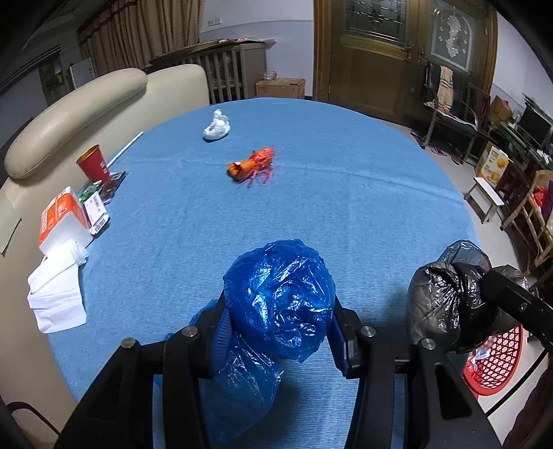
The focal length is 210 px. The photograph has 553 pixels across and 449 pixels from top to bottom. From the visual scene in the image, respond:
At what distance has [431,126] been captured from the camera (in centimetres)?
142.0

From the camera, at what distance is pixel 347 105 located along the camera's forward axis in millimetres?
2113

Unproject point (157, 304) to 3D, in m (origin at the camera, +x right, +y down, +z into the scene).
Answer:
(-0.128, 0.073, 0.196)

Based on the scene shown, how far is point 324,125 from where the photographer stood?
0.448 metres

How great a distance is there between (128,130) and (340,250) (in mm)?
687

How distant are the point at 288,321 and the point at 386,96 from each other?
2.765m

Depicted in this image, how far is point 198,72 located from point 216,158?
70.1cm

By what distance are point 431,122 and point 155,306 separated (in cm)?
233.8

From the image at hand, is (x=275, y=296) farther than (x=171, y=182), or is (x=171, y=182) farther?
(x=171, y=182)

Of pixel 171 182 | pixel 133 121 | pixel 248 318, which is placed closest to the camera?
pixel 248 318

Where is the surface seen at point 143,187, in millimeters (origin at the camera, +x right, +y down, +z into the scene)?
(-242, -92, 329)

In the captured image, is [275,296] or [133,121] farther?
[133,121]

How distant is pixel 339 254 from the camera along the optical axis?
0.229m

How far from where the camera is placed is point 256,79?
1.794 meters

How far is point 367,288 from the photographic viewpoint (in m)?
0.202

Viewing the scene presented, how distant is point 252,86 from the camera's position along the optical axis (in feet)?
5.758

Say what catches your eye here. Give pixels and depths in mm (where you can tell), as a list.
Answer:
- red cup (93, 168)
- orange-and-white carton (60, 221)
- beige sofa (69, 110)
- crumpled blue plastic bag (280, 296): 92 mm
- blue table (345, 193): 292 mm
- orange wrapper (250, 165): 301 mm

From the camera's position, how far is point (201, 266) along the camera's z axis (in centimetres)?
22.6
